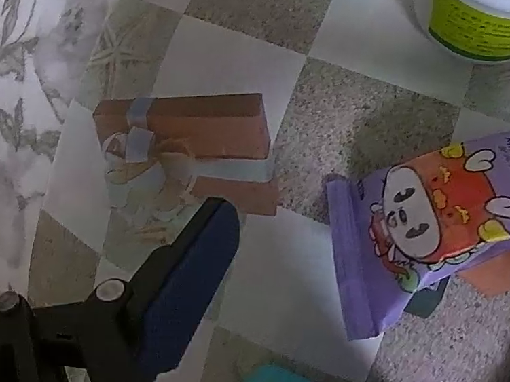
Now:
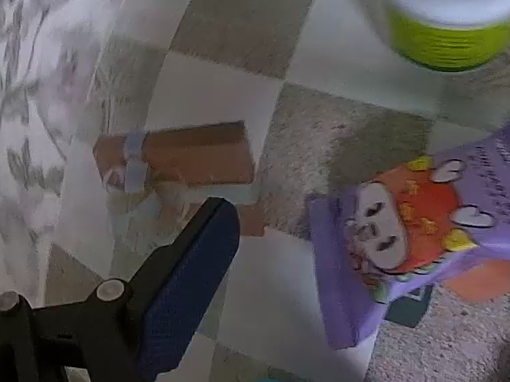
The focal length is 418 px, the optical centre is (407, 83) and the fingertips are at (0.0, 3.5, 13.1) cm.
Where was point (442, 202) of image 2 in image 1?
[477, 192]
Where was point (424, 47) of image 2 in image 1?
[467, 33]
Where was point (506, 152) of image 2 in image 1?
out of view
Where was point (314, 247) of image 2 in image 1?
[332, 231]
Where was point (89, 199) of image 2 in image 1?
[85, 166]
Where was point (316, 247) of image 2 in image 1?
[335, 231]
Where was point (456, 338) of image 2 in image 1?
[468, 330]
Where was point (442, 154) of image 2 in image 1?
[473, 143]
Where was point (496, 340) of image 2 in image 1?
[506, 334]
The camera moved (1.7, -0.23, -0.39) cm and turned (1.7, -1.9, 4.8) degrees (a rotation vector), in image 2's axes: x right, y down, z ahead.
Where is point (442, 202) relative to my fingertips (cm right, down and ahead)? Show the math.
Same point in image 1: (477, 192)
Lens distortion: small
With the camera's turn undone = (477, 192) rotated by (-1.7, 1.9, -4.8) degrees = (502, 199)
Parallax in x = 502 − 442 = 60 px
Pixels from centre = 502 − 407 = 95 px
Depth = (focal length × move right − pixels from centre × move ahead) ÷ parallax = (418 × 1.7 − 95 × (-0.39)) ÷ 60 = (710.6 − (-37.05)) ÷ 60 = 747.65 ÷ 60 = 12.5 cm
Right of the camera ≈ 1.1 cm
Down from the camera ≈ 3.7 cm
Offset = (right, down, depth) − fingertips = (1.1, 3.7, 12.5) − (0.0, 3.5, 13.1) = (1.1, 0.2, -0.6) cm
Between the fingers? yes
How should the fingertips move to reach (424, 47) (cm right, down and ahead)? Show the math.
Same point in image 1: (467, 33)
Lens distortion: small
With the camera's turn undone = (467, 33) rotated by (-1.7, 1.9, -4.8) degrees = (477, 40)
Parallax in x = 477 − 424 = 53 px
Pixels from centre = 477 − 407 = 70 px
Depth = (focal length × move right − pixels from centre × move ahead) ÷ parallax = (418 × 1.7 − 70 × (-0.39)) ÷ 53 = (710.6 − (-27.3)) ÷ 53 = 737.9 ÷ 53 = 13.9 cm
Right of the camera = (x − centre x) × depth ÷ focal length = (424 − 407) × 13.9 ÷ 418 = 0.6 cm
Down from the camera = (y − centre y) × depth ÷ focal length = (47 − 83) × 13.9 ÷ 418 = -1.2 cm
Offset = (right, down, depth) − fingertips = (0.6, -1.2, 13.9) − (0.0, 3.5, 13.1) = (0.6, -4.7, 0.8) cm
Between the fingers? no
